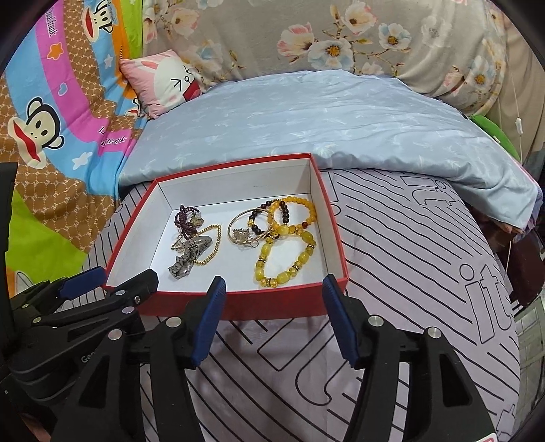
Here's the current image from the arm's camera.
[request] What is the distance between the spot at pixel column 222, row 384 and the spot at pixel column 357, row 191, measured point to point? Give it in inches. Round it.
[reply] 12 inches
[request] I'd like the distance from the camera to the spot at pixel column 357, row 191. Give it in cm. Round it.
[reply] 29 centimetres
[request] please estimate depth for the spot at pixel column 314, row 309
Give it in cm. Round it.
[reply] 17 centimetres
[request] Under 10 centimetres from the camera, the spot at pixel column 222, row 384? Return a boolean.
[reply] False
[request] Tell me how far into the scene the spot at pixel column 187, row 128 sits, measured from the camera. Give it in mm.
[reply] 489 millimetres
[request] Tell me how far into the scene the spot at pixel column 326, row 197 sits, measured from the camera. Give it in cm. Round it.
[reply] 20 centimetres
